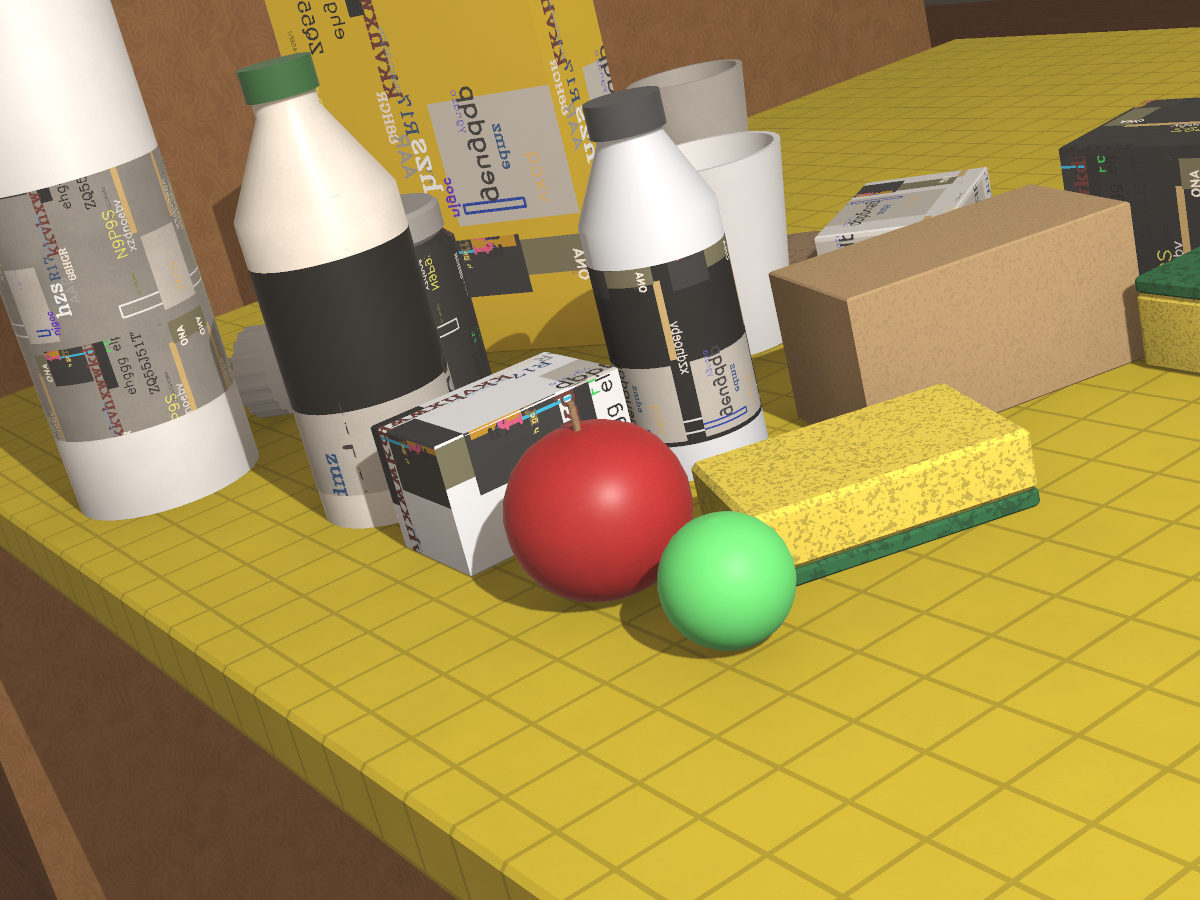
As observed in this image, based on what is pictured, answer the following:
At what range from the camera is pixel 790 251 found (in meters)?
0.93

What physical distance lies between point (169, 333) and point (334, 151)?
0.15 metres

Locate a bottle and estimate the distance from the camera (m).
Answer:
[334,286], 0.661 m

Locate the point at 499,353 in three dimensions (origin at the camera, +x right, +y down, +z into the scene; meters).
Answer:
(-0.053, -0.051, 0.893)

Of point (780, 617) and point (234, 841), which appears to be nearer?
point (780, 617)

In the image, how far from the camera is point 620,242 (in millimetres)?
632

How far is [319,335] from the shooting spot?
66.8cm

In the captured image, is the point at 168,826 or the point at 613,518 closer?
the point at 613,518

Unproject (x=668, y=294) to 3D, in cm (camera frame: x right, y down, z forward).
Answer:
(2.6, -5.8, 63.6)

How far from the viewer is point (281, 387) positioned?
0.86m

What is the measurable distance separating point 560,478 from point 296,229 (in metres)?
0.17

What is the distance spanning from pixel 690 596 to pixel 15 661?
2.525ft

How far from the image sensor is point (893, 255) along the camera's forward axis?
25.86 inches

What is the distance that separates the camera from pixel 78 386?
760 millimetres

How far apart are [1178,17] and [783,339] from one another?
5066mm

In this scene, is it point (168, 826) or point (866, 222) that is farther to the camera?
point (168, 826)

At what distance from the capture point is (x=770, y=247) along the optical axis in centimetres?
77.7

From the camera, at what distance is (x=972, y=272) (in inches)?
24.93
